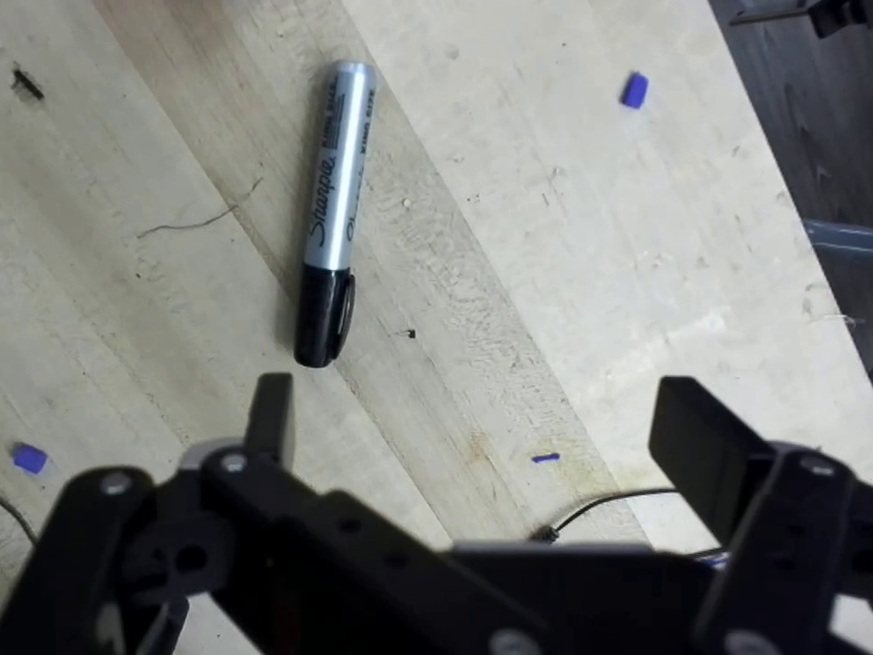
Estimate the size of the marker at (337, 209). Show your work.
Real size ≈ 13.7 cm
Endpoints: (318, 367), (356, 61)
Size in the image = √((356 − 318)² + (367 − 61)²) = 308 px
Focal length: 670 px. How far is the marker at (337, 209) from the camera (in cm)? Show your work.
Distance = focal length × real size ÷ size in the image = 670 × 13.7 ÷ 308 = 29.8 cm
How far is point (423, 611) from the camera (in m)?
0.074
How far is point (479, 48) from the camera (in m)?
0.297
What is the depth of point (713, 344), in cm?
33.6
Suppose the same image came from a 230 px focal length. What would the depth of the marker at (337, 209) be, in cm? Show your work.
Distance = focal length × real size ÷ size in the image = 230 × 13.7 ÷ 308 = 10.2 cm
